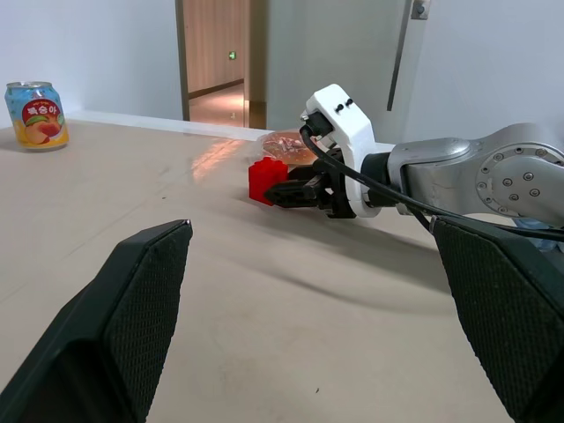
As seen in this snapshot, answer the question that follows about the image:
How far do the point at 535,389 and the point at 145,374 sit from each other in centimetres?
7.4

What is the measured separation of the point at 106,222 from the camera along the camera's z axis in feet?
1.086

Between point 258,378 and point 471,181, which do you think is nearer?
point 258,378

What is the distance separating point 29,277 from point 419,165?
0.303 m

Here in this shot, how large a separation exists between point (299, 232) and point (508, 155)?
0.578ft

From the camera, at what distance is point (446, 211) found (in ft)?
0.823

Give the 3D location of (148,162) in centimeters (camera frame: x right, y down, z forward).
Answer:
(-19.0, -7.0, 48.8)

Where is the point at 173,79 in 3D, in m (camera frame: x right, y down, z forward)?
(-0.323, -0.390, 1.013)

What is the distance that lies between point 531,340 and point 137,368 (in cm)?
7.4

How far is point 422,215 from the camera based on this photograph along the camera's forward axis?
0.877 feet

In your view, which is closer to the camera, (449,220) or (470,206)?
(449,220)

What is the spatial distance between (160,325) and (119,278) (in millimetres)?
18

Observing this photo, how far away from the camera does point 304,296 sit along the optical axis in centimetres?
24.6

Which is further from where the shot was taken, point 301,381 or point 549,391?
point 301,381

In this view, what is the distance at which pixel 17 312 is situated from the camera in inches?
8.76

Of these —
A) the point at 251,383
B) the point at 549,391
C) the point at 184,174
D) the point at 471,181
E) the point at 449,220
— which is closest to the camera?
the point at 549,391

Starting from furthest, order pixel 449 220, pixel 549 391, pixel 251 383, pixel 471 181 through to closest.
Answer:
pixel 471 181
pixel 251 383
pixel 449 220
pixel 549 391

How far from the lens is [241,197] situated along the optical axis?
0.393 metres

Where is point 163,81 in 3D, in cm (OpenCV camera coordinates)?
(-33.7, -36.9, 97.2)

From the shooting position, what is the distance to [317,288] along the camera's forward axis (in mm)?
254

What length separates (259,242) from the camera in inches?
12.07

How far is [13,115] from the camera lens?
0.478 m

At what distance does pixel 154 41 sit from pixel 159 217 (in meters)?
0.762
